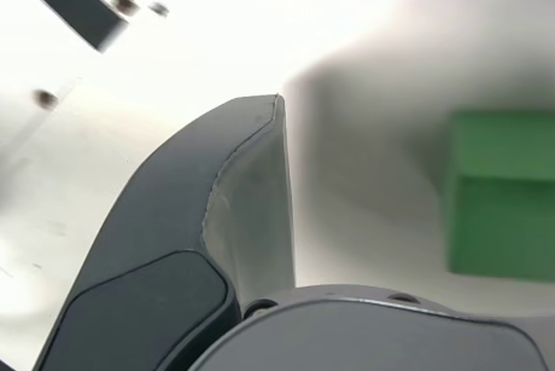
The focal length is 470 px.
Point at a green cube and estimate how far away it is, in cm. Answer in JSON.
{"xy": [530, 181], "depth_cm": 12.9}
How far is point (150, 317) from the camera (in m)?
0.065
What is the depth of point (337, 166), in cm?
18.9
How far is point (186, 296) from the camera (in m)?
0.068
